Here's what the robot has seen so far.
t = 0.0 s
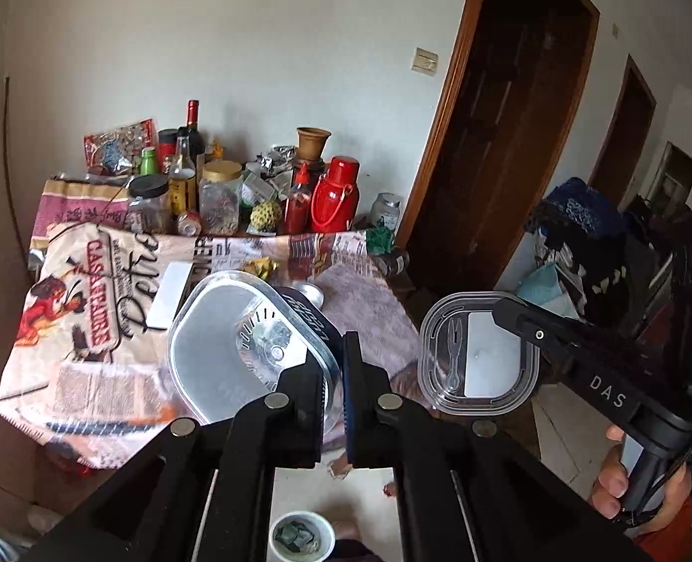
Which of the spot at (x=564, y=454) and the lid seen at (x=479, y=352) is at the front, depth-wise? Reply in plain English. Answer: Weighing the spot at (x=564, y=454) against the lid seen at (x=479, y=352) for camera distance, the nearer is the lid seen at (x=479, y=352).
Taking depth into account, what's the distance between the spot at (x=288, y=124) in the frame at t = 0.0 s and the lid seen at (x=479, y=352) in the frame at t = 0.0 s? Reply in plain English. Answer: The distance of the spot at (x=288, y=124) in the frame at t = 0.0 s from the lid seen at (x=479, y=352) in the frame at t = 0.0 s is about 85.6 centimetres.
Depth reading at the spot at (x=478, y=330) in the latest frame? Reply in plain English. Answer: The spot at (x=478, y=330) in the latest frame has a depth from the camera of 20.1 centimetres.
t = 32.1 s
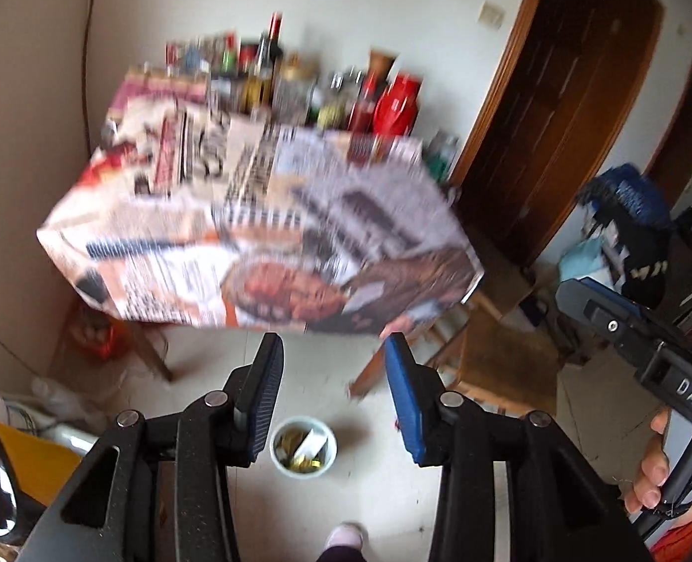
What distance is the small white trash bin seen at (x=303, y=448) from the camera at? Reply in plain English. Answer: The picture puts the small white trash bin seen at (x=303, y=448) at a depth of 77.0 centimetres.
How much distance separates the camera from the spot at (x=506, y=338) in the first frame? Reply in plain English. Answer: The estimated depth of the spot at (x=506, y=338) in the first frame from the camera is 19.6 centimetres.
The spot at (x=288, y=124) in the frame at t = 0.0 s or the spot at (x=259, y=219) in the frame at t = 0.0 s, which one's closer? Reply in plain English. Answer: Between the spot at (x=259, y=219) in the frame at t = 0.0 s and the spot at (x=288, y=124) in the frame at t = 0.0 s, the one that comes first in depth is the spot at (x=259, y=219) in the frame at t = 0.0 s.
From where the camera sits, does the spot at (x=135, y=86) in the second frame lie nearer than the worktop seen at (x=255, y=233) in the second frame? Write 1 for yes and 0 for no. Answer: 0
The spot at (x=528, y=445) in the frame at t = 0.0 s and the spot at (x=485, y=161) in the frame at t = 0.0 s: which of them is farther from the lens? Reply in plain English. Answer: Between the spot at (x=528, y=445) in the frame at t = 0.0 s and the spot at (x=485, y=161) in the frame at t = 0.0 s, the more distant from the lens is the spot at (x=485, y=161) in the frame at t = 0.0 s.
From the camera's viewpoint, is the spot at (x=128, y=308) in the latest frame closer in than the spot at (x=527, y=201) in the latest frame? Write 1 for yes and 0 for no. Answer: 1
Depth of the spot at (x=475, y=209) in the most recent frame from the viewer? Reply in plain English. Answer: The camera is separated from the spot at (x=475, y=209) in the most recent frame by 210.4 centimetres.
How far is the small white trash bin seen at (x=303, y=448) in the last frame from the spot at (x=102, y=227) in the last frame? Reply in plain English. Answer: A straight line from the small white trash bin seen at (x=303, y=448) in the last frame to the spot at (x=102, y=227) in the last frame would be 73.8 centimetres long.
